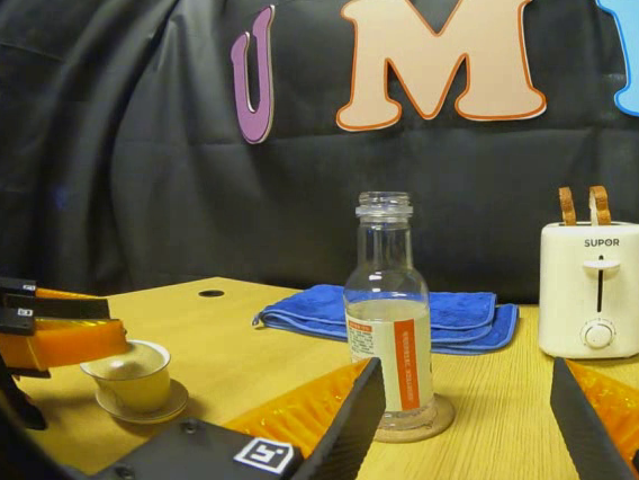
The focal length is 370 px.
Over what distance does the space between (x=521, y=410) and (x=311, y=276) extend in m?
0.555

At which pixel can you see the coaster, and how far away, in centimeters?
(415, 421), 23.9 centimeters

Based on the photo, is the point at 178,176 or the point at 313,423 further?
the point at 178,176

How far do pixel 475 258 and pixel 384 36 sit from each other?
0.502m

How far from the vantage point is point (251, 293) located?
0.778 metres

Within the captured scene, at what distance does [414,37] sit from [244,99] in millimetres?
428

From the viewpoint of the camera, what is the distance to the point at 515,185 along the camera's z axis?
19.51 inches

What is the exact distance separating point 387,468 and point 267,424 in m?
0.152

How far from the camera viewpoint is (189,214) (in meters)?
0.971

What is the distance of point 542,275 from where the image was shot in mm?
317

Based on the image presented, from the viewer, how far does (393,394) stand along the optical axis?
230 mm

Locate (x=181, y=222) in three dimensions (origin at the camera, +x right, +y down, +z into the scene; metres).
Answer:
(-0.412, -0.045, 0.999)

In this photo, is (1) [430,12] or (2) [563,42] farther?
(1) [430,12]

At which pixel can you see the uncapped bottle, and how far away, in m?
(387,305), 0.228 m

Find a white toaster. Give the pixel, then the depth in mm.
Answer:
(594, 287), 265 mm

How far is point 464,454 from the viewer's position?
19.9cm

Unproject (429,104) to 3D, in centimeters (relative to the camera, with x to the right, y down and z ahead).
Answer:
(17.3, -26.4, 55.6)

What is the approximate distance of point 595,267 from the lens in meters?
0.257

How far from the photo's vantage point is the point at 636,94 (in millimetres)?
352

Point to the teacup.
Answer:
(132, 374)

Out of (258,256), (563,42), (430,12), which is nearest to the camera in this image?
(563,42)
